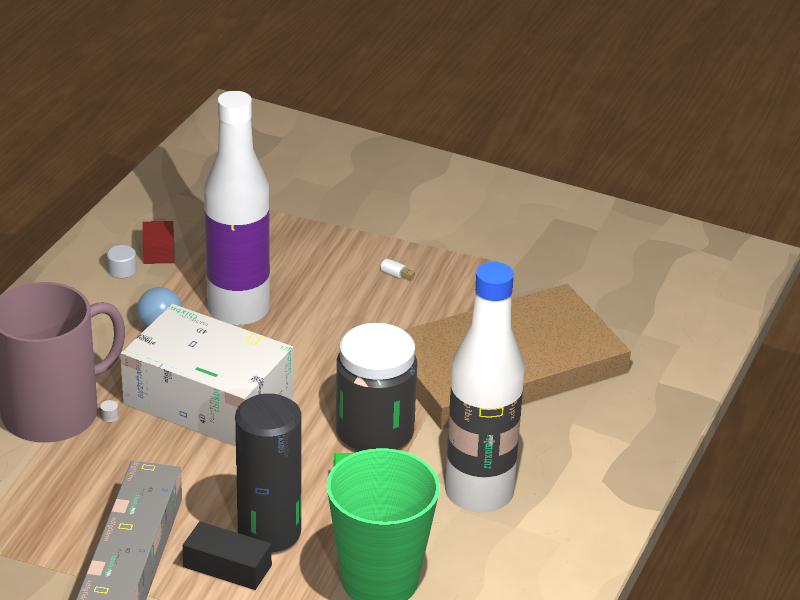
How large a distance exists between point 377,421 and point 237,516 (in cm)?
15.6

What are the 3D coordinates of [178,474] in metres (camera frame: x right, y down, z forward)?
(-0.186, 0.147, 1.733)

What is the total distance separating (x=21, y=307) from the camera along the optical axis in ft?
5.971

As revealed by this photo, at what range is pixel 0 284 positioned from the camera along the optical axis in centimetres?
314.0

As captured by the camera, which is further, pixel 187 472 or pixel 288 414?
pixel 187 472

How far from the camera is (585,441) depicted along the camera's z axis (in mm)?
1839

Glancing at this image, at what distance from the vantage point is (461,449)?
1727 millimetres

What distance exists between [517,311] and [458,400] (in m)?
0.262

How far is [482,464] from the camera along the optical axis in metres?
1.728

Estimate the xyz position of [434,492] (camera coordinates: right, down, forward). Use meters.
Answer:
(0.027, 0.152, 1.633)

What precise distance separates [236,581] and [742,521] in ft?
4.068

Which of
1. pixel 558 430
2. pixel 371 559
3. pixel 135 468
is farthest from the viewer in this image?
pixel 558 430

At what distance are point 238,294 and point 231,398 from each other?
0.577 ft

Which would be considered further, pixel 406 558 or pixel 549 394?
pixel 549 394

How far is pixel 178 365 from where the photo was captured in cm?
181.2

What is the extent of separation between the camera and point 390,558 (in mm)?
1622

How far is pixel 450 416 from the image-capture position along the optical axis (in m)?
1.726
